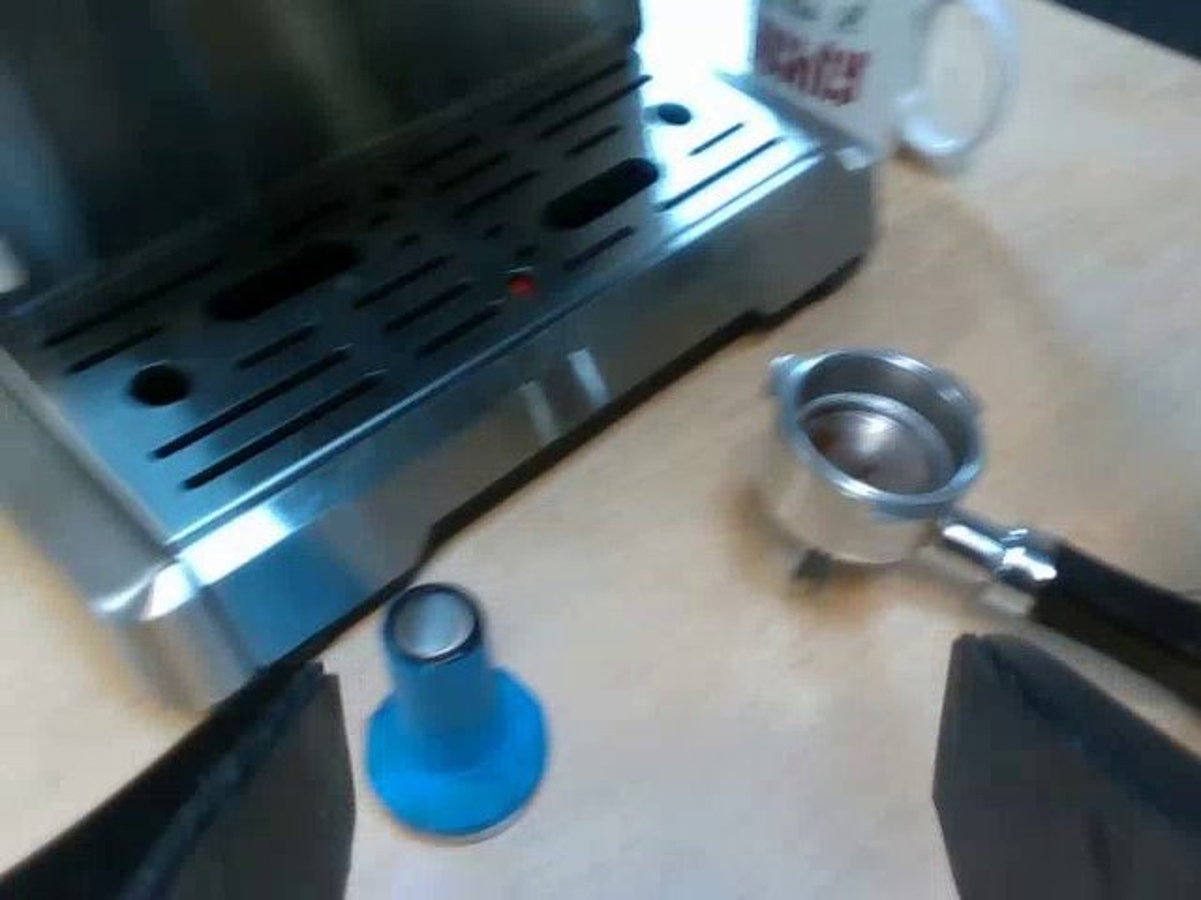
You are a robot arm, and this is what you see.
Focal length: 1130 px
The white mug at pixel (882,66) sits 19.1 inches from the camera.
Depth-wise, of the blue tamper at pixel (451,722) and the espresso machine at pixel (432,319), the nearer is the blue tamper.
